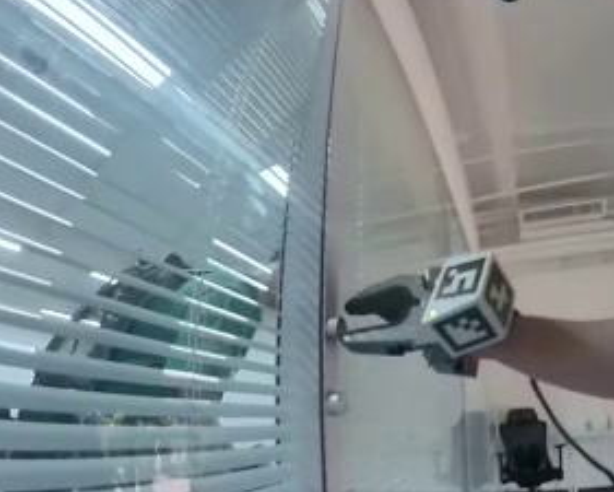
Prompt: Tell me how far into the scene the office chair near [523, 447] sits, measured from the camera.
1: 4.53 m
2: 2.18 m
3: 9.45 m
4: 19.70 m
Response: 2: 2.18 m

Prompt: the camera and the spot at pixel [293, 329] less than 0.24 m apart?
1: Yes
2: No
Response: 2: No

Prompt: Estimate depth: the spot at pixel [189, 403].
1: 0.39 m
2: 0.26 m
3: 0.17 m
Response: 2: 0.26 m

